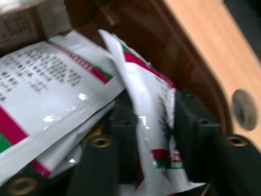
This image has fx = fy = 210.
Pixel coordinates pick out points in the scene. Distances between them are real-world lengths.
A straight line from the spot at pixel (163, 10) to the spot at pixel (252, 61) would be 212 mm long.
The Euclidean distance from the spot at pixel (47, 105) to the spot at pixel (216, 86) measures 99 mm.
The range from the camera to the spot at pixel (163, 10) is 127 mm.
